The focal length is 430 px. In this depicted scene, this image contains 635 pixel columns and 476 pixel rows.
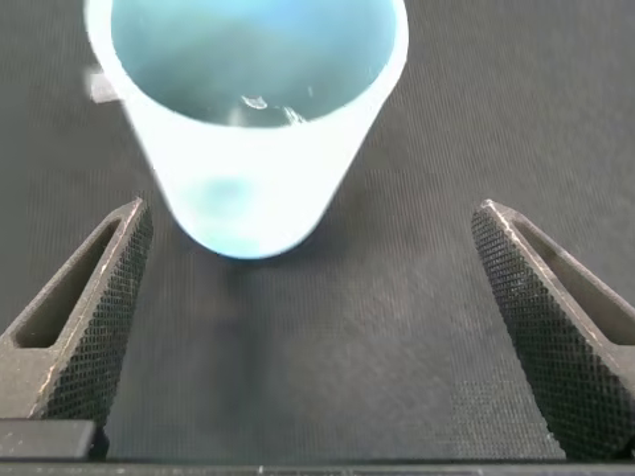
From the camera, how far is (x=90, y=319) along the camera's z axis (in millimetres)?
79

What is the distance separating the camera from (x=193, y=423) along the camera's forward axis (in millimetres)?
150

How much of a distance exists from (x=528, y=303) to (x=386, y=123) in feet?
0.410

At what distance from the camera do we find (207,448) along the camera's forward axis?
148 mm

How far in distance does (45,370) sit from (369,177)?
0.152 meters

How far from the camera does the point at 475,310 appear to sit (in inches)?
7.18

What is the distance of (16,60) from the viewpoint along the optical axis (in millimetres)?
181

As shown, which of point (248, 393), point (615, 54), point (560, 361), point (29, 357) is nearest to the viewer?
point (29, 357)

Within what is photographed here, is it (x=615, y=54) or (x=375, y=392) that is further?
(x=615, y=54)

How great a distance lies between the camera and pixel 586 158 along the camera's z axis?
0.706 feet

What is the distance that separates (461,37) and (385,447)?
19.9 cm

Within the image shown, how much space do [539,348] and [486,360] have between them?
85 mm

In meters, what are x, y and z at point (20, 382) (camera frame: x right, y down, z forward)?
(-0.049, 0.024, 0.066)

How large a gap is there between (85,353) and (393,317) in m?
0.124

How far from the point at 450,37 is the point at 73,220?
203mm

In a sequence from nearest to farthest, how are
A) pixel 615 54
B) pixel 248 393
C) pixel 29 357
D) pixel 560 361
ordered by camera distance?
pixel 29 357, pixel 560 361, pixel 248 393, pixel 615 54

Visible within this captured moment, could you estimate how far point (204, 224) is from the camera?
0.456 feet

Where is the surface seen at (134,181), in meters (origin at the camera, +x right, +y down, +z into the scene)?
(-0.079, -0.024, 0.176)

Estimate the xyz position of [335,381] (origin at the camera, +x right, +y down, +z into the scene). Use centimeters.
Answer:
(0.6, 5.4, 16.4)

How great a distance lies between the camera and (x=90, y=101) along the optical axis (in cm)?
18.3

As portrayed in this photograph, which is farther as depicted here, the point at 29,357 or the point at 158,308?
the point at 158,308

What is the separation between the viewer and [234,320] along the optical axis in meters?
0.165

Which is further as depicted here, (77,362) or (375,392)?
(375,392)
